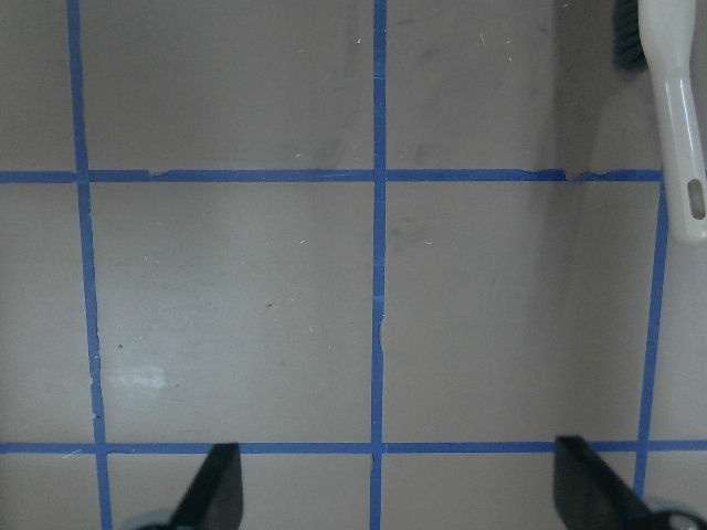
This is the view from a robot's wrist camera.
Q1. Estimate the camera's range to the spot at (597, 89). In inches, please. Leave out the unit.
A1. 16.2

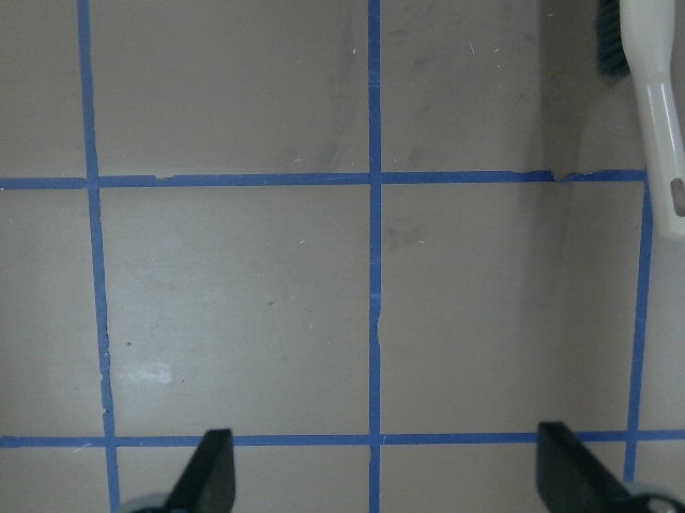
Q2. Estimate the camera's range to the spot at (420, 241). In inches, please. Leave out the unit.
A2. 17.1

